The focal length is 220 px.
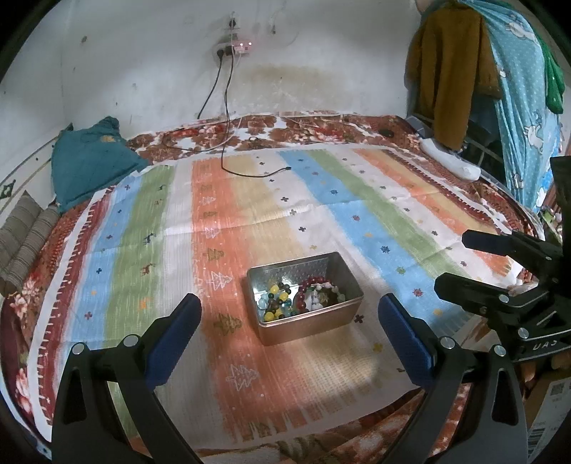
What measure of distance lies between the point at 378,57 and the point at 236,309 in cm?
146.6

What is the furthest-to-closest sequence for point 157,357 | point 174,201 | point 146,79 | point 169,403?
point 146,79
point 174,201
point 169,403
point 157,357

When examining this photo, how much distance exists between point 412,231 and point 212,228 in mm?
468

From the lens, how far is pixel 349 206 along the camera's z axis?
53.5cm

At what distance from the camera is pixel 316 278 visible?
0.35 metres

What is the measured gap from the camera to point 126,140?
80.1cm

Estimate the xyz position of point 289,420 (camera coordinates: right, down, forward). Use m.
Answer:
(0.000, 0.208, 0.182)

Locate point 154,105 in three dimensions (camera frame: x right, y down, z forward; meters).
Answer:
(-0.662, -0.639, 0.787)

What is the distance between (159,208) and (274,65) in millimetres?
897

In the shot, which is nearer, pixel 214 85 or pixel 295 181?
pixel 295 181

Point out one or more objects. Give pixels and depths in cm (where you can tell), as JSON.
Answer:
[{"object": "striped cloth", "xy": [250, 221], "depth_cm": 47.2}, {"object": "black charging cable", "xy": [256, 176]}, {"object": "rectangular metal tin", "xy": [318, 321], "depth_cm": 26.3}, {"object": "teal pillow", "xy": [89, 164]}]

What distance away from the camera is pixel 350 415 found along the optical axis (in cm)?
18.0

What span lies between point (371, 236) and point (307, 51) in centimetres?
103.0

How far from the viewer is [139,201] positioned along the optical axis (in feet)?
1.68

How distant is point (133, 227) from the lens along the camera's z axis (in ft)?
1.41

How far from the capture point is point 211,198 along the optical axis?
1.755ft

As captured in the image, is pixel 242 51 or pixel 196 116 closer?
pixel 242 51

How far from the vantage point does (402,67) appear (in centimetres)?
97.2
